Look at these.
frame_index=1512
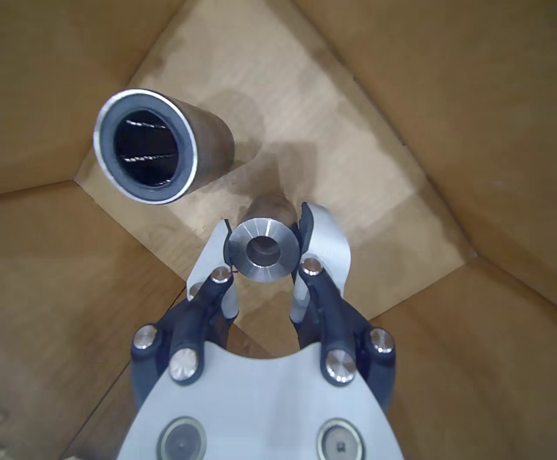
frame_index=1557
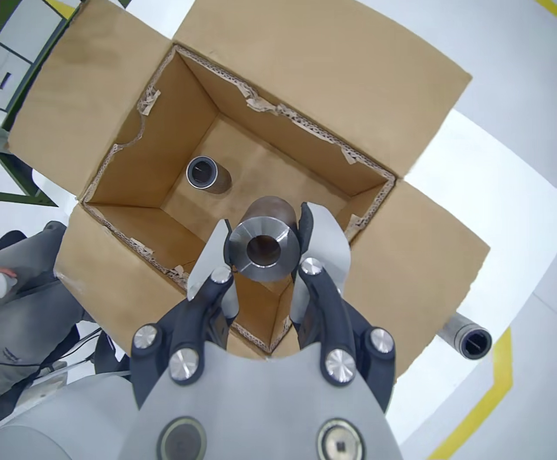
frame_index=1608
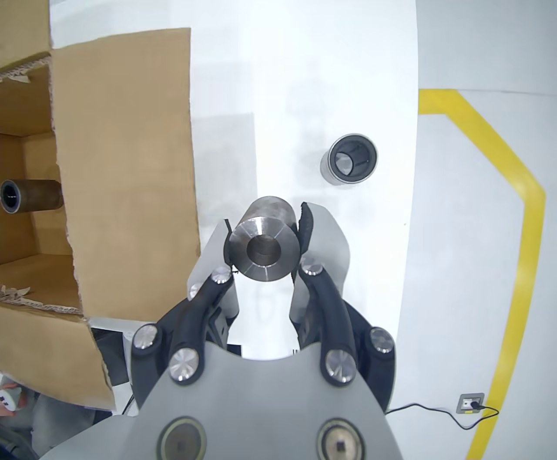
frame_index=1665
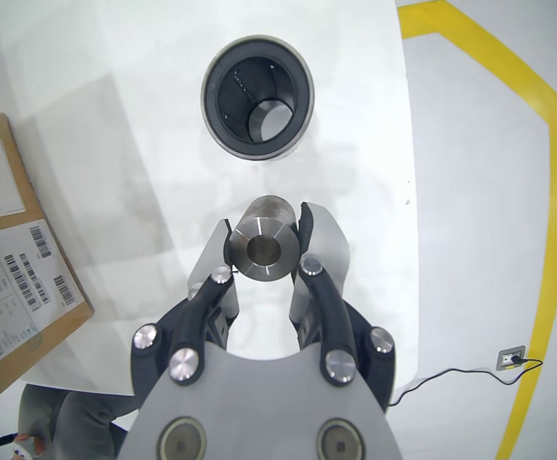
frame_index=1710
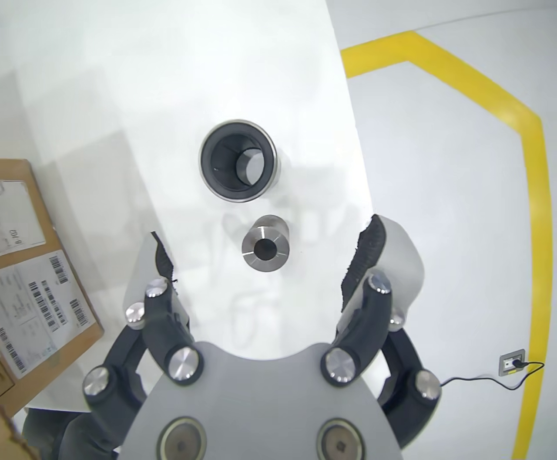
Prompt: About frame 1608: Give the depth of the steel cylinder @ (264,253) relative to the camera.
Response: 11.1 centimetres.

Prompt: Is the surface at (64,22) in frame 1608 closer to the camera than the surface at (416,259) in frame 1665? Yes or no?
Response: No.

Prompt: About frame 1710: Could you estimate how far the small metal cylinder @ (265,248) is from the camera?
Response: 16.1 centimetres.

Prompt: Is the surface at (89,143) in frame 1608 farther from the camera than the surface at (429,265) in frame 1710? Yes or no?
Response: No.

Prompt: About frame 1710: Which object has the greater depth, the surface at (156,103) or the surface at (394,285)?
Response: The surface at (156,103).

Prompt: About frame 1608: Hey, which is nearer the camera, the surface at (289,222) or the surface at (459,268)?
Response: The surface at (289,222).

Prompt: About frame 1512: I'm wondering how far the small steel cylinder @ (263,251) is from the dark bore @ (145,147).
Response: 8.7 centimetres.

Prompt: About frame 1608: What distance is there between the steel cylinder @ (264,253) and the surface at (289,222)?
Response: 2.1 centimetres.

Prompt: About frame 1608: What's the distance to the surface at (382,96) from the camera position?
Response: 25.9 centimetres.

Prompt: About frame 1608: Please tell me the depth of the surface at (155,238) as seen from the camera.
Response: 16.2 centimetres.

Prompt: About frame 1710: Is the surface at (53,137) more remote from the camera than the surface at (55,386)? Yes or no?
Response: No.

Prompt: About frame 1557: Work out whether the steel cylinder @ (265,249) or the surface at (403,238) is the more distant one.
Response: The surface at (403,238).

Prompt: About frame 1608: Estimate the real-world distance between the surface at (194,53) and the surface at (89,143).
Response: 22.9 centimetres.

